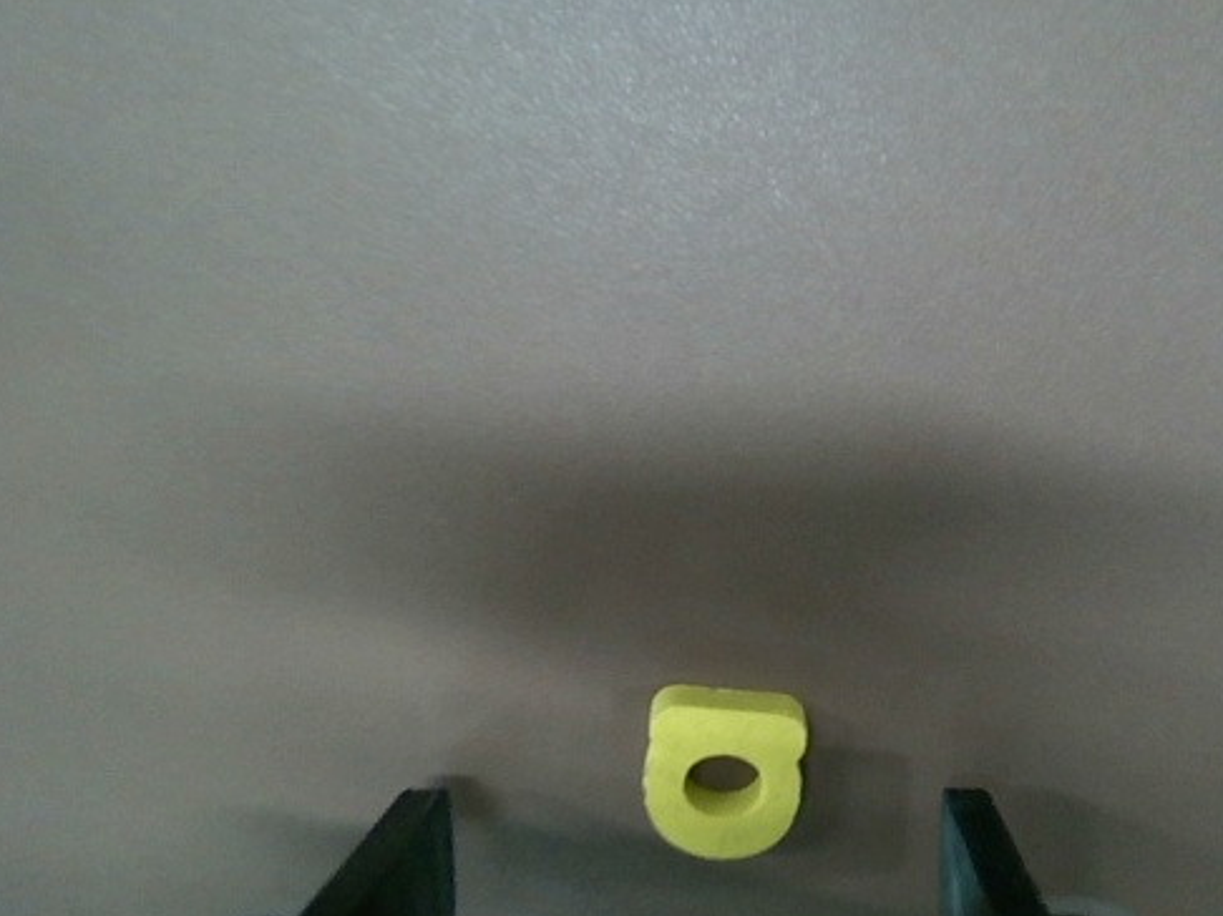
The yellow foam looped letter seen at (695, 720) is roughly 2 cm across.
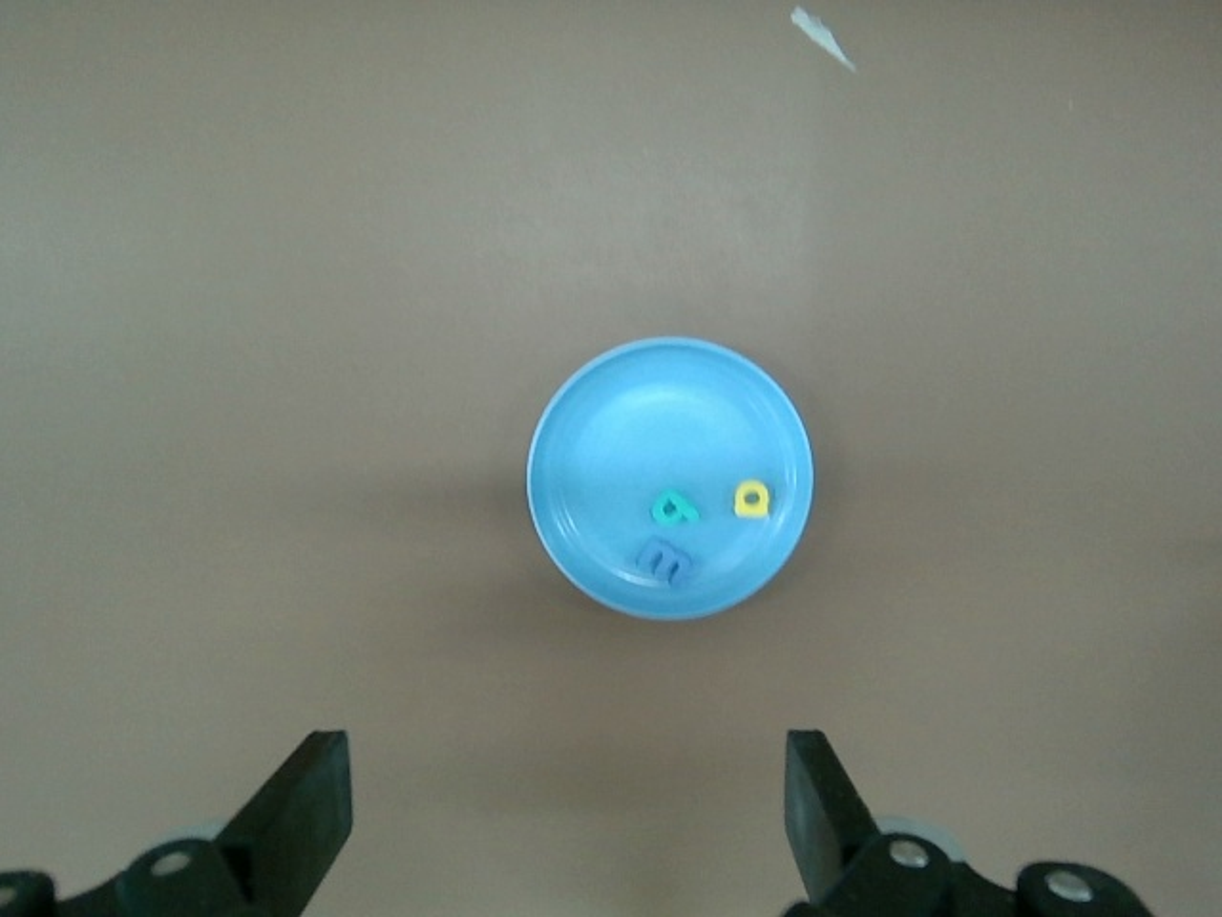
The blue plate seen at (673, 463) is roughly 20 cm across.
